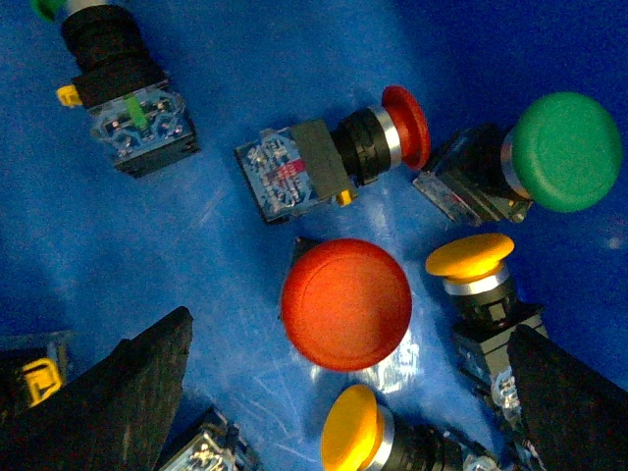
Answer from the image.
Imagine walking toward the camera from a point far beyond both objects along its line of sight. Which would you reach first, the yellow cap @ x=469, y=259 or the red cap @ x=345, y=296? -> the yellow cap
Keeping the yellow cap @ x=469, y=259 visible while masking the red cap @ x=345, y=296, from which side of the image should a card slide in: right or left? -> left
Which of the yellow cap @ x=469, y=259 or the red cap @ x=345, y=296 does not have the other one to its right, from the camera's view? -> the yellow cap
If the two vertical halves of the frame changed places, would the green-capped button @ x=567, y=152 be found to the left of the centre line? -> yes
To push the green-capped button @ x=567, y=152 aside, should the gripper travel along the left or right part of the frame? -> right
